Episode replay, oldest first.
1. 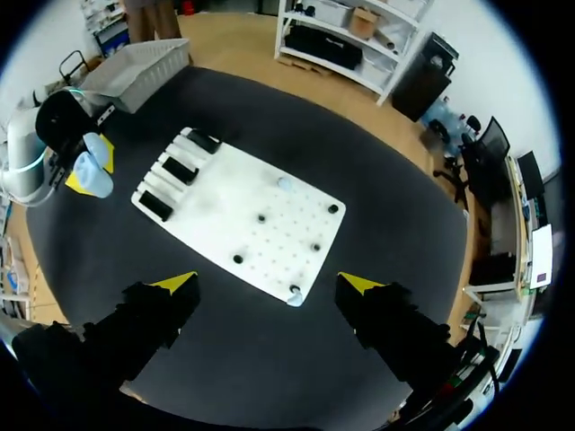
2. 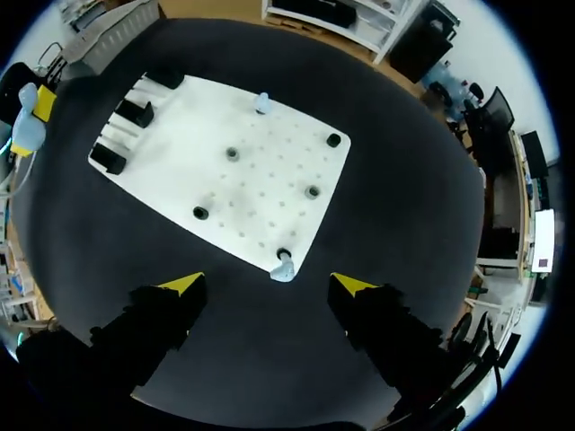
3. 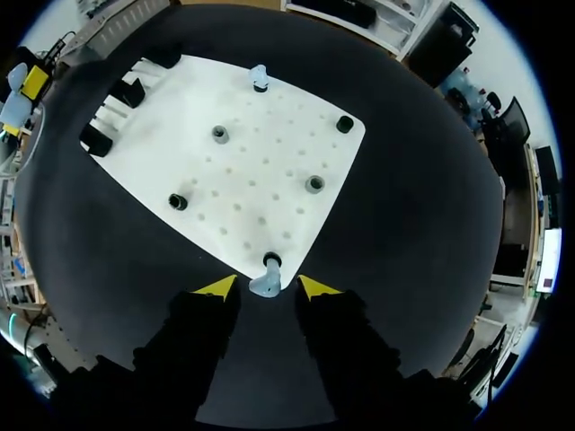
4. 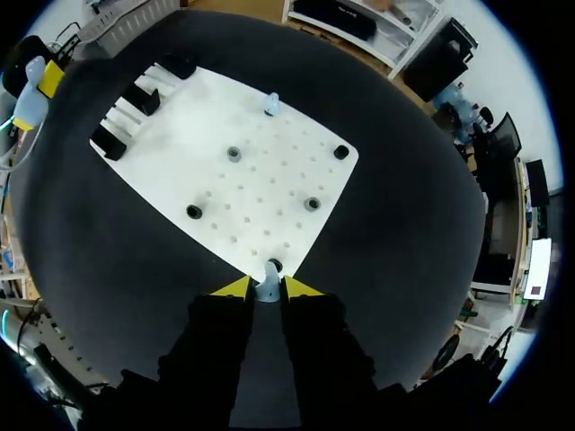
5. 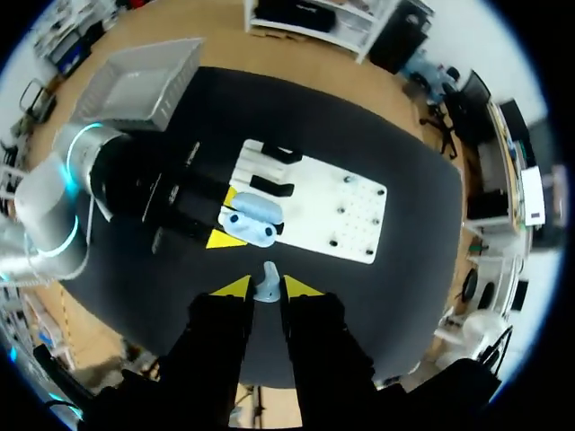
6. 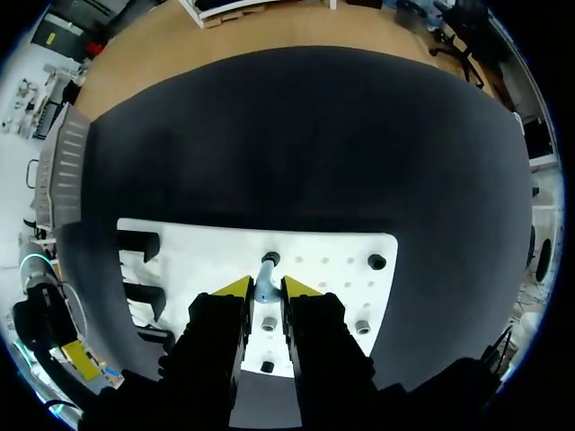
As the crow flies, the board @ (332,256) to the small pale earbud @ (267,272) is 56 mm.
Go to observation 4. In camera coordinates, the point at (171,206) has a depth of 156 mm.
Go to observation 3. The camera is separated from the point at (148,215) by 138 mm.
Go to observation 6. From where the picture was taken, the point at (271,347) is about 147 mm away.
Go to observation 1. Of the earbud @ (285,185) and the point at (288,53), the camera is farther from the point at (288,53).
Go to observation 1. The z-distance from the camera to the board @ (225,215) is 250 mm.
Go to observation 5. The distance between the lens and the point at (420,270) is 340 mm.
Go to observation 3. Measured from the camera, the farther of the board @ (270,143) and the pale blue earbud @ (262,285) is the board.
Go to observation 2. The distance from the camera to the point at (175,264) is 163 mm.
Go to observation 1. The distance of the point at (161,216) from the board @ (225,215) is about 86 mm.
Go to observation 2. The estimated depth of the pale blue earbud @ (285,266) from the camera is 137 mm.
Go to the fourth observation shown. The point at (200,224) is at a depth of 158 mm.
